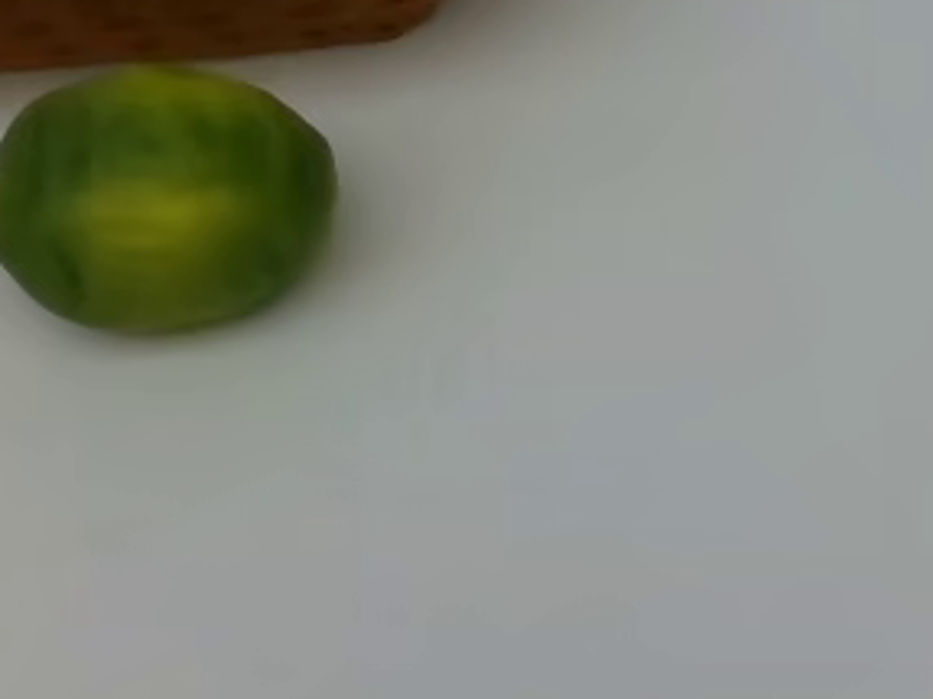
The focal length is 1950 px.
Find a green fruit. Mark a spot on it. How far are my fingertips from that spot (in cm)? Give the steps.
Where the fingertips would meet: pixel (581, 674), depth ≈ 12.0 cm
Green fruit: pixel (157, 203), depth ≈ 45.3 cm
Ahead = object depth - fingertip depth = 45.3 - 12.0 = 33.3 cm
Right of the fingertips ≈ -8.5 cm
Down from the fingertips ≈ -2.3 cm
Total distance = sqrt(ahead^2 + right^2 + down^2) = sqrt(33.3^2 + (-8.5)^2 + (-2.3)^2) = 34.4 cm
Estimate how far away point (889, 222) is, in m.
0.500
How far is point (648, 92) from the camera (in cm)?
54.0
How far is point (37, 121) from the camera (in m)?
0.471
